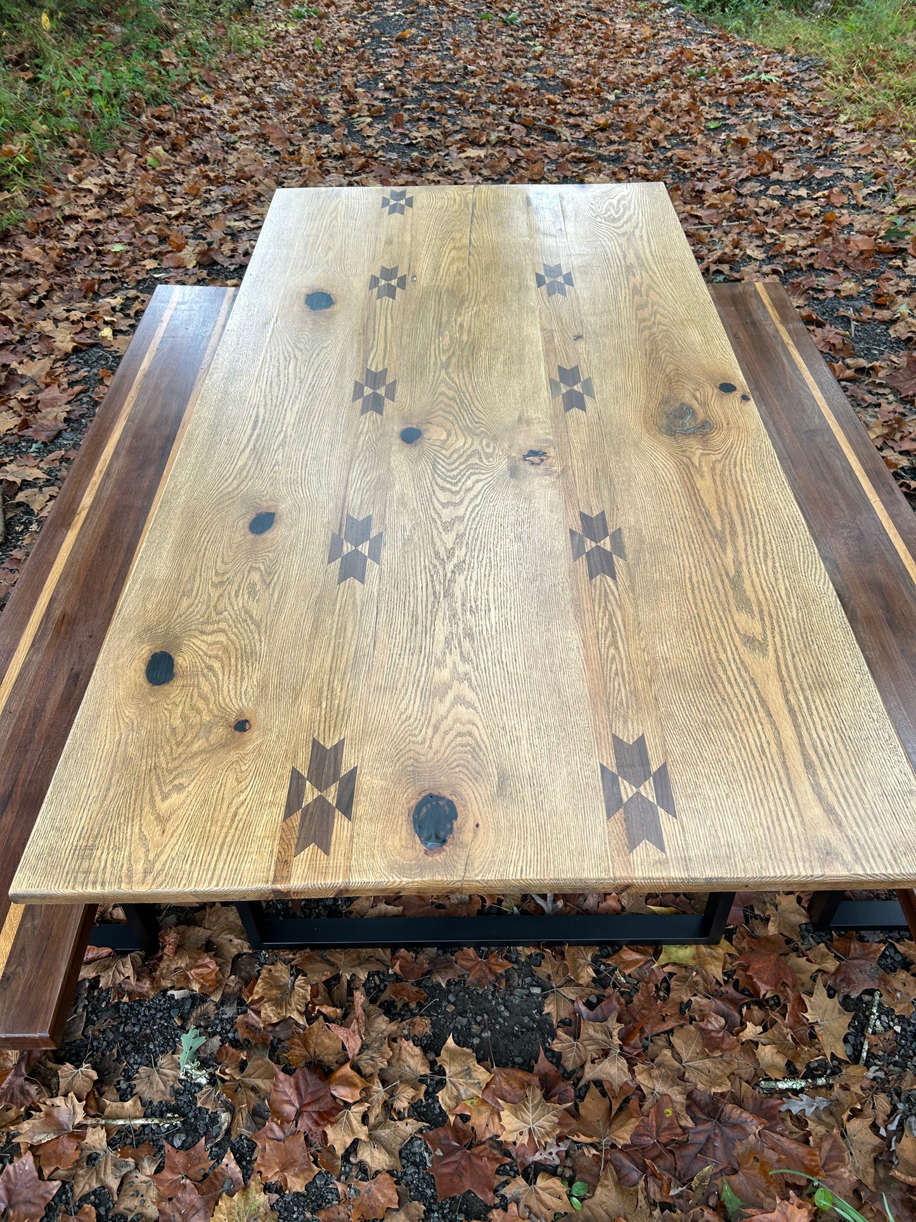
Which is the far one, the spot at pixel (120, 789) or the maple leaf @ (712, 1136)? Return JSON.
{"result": "maple leaf @ (712, 1136)"}
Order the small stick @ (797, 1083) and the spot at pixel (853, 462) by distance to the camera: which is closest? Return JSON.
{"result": "small stick @ (797, 1083)"}
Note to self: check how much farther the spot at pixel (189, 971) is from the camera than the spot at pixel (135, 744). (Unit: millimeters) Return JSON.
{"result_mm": 375}
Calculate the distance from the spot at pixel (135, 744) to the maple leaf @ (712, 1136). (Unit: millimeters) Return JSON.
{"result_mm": 911}
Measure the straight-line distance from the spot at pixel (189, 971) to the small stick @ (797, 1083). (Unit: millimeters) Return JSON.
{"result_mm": 899}
